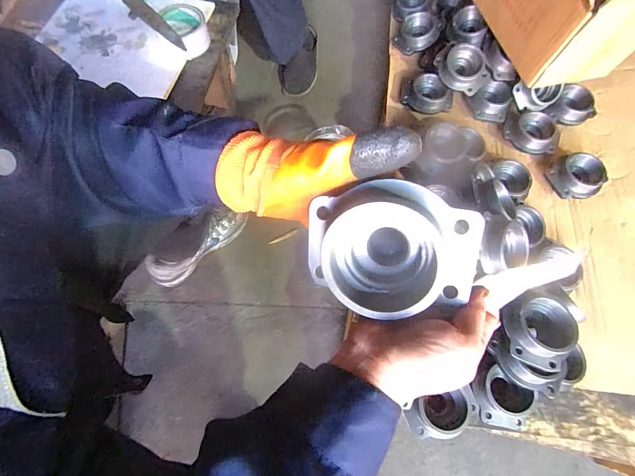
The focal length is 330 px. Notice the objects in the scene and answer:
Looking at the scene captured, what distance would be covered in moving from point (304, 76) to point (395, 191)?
899 mm

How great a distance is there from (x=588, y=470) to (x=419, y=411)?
42.8 centimetres

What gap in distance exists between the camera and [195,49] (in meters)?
0.65

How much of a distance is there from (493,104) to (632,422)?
696mm

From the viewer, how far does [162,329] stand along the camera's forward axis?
0.75 m

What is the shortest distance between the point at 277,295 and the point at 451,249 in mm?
600

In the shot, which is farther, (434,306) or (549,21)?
(549,21)

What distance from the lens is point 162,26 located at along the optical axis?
58.0cm

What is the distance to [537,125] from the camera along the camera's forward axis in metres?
0.79

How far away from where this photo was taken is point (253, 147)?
0.821 ft

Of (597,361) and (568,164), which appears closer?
(597,361)

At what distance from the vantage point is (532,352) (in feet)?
1.63

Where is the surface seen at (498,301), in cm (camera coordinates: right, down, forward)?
(14.2, 5.0, 26.1)

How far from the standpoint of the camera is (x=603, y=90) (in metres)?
0.86

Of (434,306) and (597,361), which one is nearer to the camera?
(434,306)

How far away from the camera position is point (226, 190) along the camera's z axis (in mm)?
263

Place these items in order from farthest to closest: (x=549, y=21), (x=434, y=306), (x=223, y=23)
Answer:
1. (x=223, y=23)
2. (x=549, y=21)
3. (x=434, y=306)

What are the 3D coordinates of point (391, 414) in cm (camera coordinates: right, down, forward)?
(4.6, 10.9, 20.4)

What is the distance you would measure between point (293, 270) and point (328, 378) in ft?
1.88

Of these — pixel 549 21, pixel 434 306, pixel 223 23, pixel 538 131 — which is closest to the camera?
pixel 434 306

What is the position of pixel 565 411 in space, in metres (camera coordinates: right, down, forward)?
(0.453, 0.316, 0.604)

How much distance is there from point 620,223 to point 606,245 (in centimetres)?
6.7

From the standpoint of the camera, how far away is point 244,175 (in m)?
0.25
